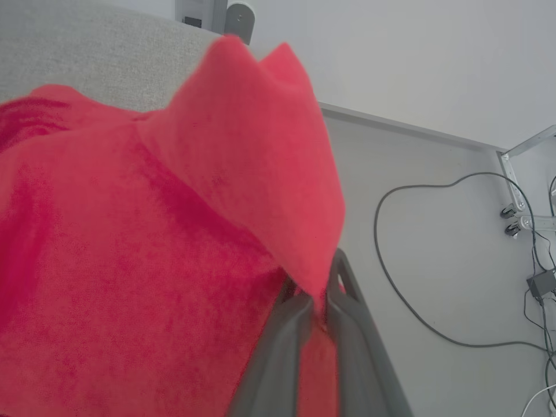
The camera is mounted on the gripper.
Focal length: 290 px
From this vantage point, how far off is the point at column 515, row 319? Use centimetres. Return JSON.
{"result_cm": 44.8}
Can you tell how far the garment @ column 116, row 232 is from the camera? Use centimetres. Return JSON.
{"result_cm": 13.7}
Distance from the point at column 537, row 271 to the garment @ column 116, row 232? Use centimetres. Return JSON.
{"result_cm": 66.8}
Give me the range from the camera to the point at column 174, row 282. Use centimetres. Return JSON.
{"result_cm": 13.2}
